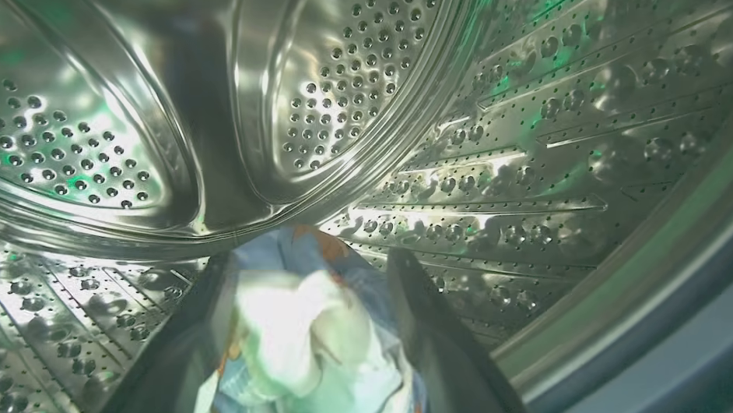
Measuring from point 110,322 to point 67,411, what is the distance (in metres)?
0.072

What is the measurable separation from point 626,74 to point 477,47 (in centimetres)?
12.0

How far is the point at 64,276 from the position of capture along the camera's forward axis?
0.919ft

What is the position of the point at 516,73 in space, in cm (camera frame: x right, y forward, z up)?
(11.0, 29.0, 9.8)

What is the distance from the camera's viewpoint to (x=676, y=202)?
130 millimetres

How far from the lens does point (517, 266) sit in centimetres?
25.9

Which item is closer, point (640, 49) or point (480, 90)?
point (640, 49)

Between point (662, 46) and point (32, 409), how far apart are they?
405mm

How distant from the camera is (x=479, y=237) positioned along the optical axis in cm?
29.1

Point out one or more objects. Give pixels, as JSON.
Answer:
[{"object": "clothes", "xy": [307, 357]}]

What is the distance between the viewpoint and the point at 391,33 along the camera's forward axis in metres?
0.315

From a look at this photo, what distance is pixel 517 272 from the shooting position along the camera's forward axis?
0.842 ft

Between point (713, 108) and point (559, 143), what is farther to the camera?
point (559, 143)

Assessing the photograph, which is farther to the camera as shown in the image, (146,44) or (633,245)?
(146,44)

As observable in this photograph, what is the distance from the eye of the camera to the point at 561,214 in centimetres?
24.7

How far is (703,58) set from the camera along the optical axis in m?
0.189

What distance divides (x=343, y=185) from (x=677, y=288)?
0.287 m

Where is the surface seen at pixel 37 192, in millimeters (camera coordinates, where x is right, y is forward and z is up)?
(-271, 282, 11)
